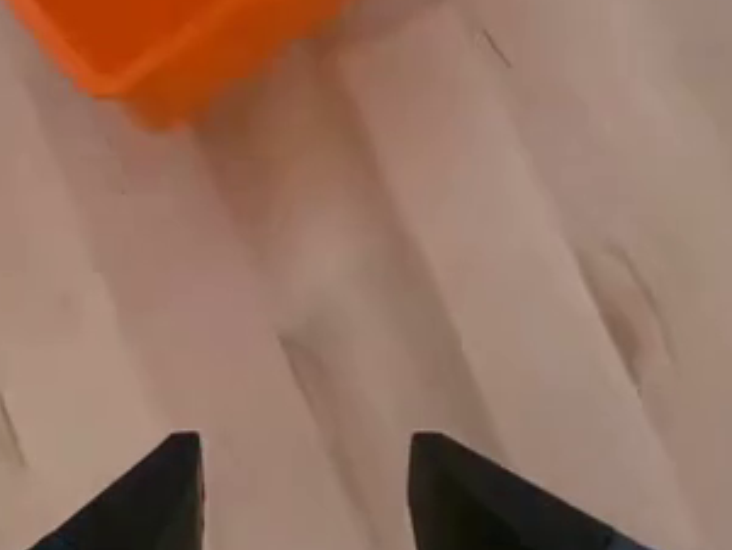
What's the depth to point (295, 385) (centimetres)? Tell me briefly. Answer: 24.4 cm or so.
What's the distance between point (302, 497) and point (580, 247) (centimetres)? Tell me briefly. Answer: Somewhere around 11.3 cm.
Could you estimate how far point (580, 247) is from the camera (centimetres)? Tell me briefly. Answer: It's about 25.1 cm away.
